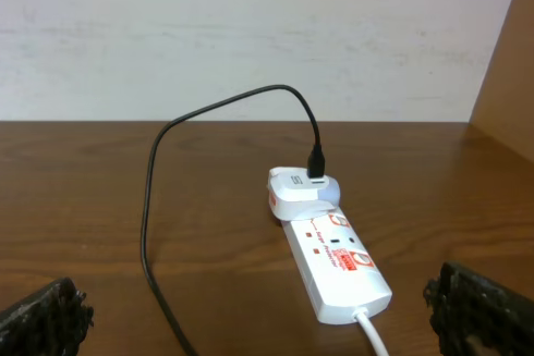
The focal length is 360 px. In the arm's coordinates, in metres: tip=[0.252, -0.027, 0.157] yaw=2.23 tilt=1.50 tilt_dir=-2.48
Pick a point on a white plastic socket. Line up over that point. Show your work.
White plastic socket: at (338, 265)
Spot straight below the gripper: below the image
Gap right in the image ≈ 0.086 m
Gap up in the image ≈ 0.162 m
Image right, in the arm's axes = (cos(yaw), sin(yaw)) = (cos(2.23), sin(2.23)) = (-0.612, 0.790)
Image up, in the arm's axes = (-sin(yaw), cos(yaw)) = (-0.790, -0.612)
Move = gap right × image right + gap up × image up = 0.086 × (-0.612, 0.790) + 0.162 × (-0.790, -0.612) = (-0.181, -0.031) m
Target = tip + move = (0.252, -0.027) + (-0.181, -0.031) = (0.071, -0.058) m
Length of the move = √((-0.181)² + (-0.031)²) = 0.184 m
Lined up before the move (within 0.02 m)? 0.184 ≥ 0.02, so no
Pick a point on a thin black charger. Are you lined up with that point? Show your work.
Thin black charger: at (146, 197)
Spot straight below the gripper: below the image
Gap right in the image ≈ -0.103 m
Gap up in the image ≈ 0.259 m
Image right, in the arm's axes = (cos(yaw), sin(yaw)) = (cos(2.23), sin(2.23)) = (-0.612, 0.790)
Image up, in the arm's axes = (-sin(yaw), cos(yaw)) = (-0.790, -0.612)
Move = gap right × image right + gap up × image up = -0.103 × (-0.612, 0.790) + 0.259 × (-0.790, -0.612) = (-0.142, -0.240) m
Target = tip + move = (0.252, -0.027) + (-0.142, -0.240) = (0.110, -0.267) m
Length of the move = √((-0.142)² + (-0.240)²) = 0.279 m
Lined up (within 0.02 m)? 0.279 ≥ 0.02, so no
